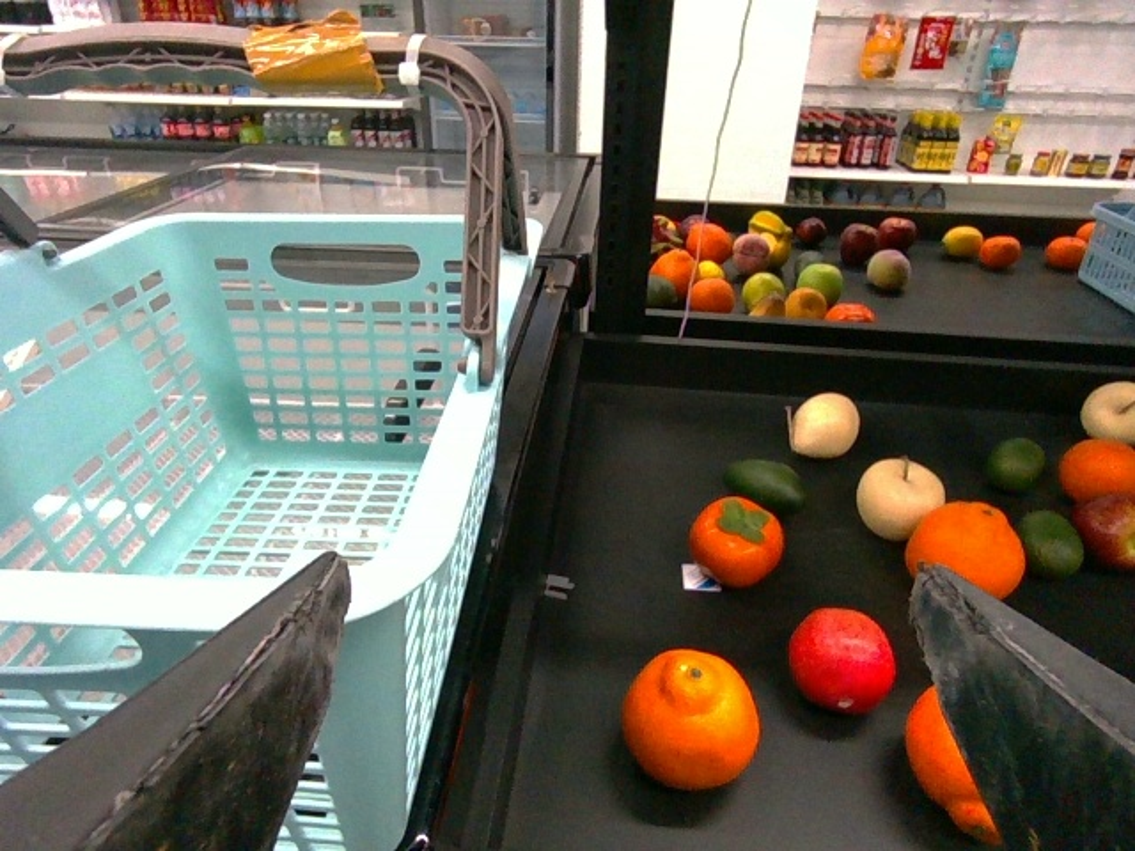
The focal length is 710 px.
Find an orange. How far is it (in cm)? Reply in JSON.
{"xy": [692, 722], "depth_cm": 46.4}
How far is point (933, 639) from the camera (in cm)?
9.6
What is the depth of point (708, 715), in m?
0.47
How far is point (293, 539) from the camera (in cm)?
48.0
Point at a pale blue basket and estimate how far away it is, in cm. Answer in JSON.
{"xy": [1109, 261], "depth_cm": 138.8}
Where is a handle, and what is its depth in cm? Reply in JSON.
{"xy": [54, 62], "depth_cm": 28.1}
